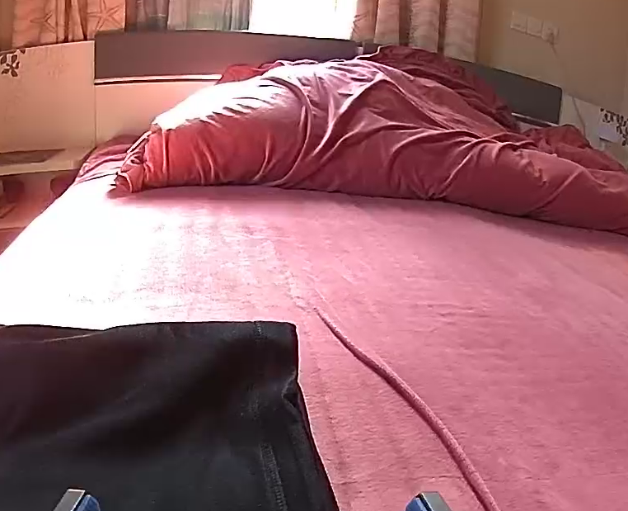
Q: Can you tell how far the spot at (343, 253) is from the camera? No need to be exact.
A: 815 millimetres
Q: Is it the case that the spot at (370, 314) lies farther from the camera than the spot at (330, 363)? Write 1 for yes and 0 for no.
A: 1
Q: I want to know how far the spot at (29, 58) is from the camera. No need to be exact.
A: 1572 millimetres
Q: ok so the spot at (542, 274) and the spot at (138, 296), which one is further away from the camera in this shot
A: The spot at (542, 274)
